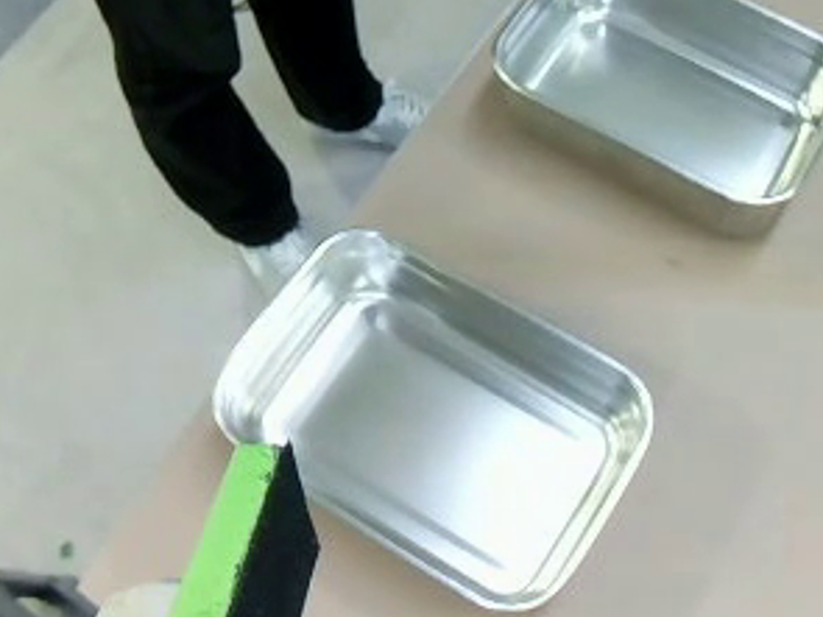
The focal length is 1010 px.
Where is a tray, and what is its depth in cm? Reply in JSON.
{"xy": [470, 436], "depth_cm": 49.9}
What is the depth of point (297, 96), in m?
1.504
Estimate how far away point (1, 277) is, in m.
1.526
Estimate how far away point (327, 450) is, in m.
0.493
